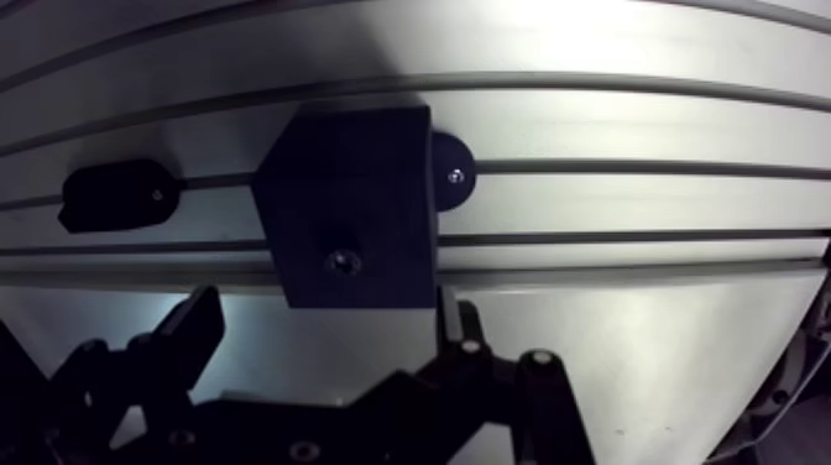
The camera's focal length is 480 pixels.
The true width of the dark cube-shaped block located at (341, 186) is 3 inches.
